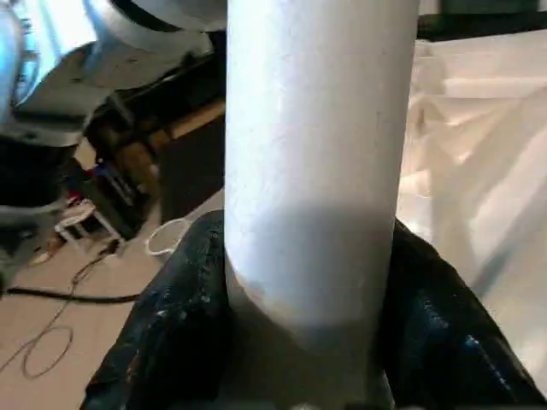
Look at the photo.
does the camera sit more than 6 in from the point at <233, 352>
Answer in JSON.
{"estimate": false}
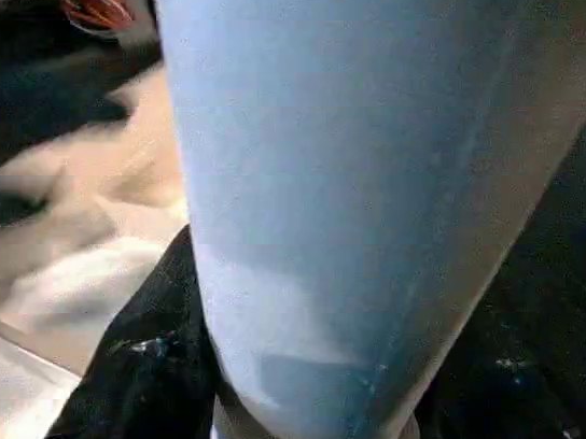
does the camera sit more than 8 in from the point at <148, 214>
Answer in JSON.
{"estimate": true}
